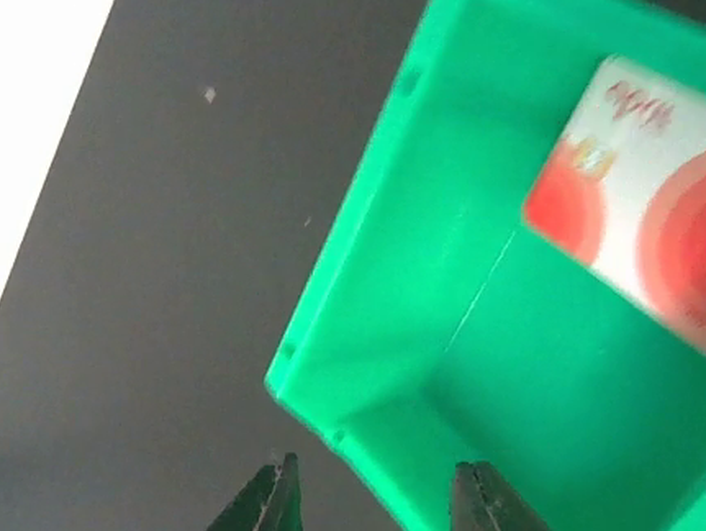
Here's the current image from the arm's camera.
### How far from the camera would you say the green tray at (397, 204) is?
About 17.6 cm.

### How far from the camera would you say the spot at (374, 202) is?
About 17.0 cm.

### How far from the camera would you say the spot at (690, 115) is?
About 16.5 cm.

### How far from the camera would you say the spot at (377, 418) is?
About 23.7 cm.

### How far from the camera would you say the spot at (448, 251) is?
About 20.5 cm.

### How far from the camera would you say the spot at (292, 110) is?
About 31.2 cm.

